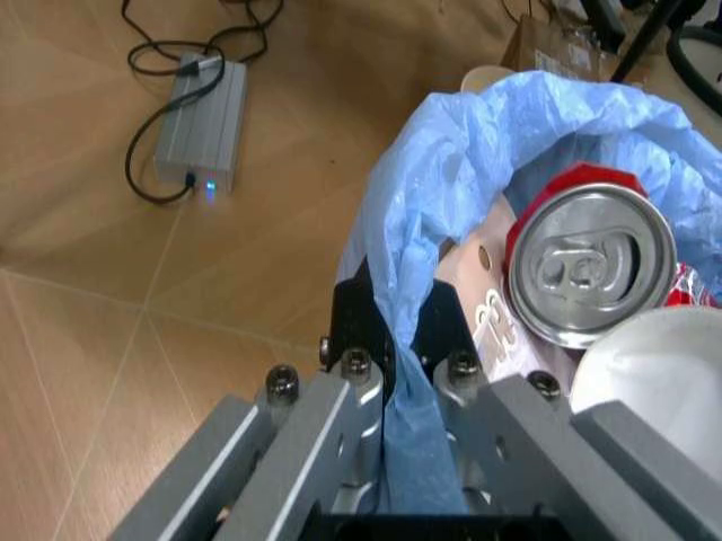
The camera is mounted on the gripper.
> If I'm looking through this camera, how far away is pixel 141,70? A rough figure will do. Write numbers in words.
Seventy-seven centimetres.
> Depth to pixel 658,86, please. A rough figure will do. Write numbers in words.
Forty-five centimetres.
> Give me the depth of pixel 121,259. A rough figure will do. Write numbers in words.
Fifty-nine centimetres.
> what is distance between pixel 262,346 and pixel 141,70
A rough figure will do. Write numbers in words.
Fifty-five centimetres.
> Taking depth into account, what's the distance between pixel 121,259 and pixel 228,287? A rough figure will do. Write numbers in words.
Seventeen centimetres.
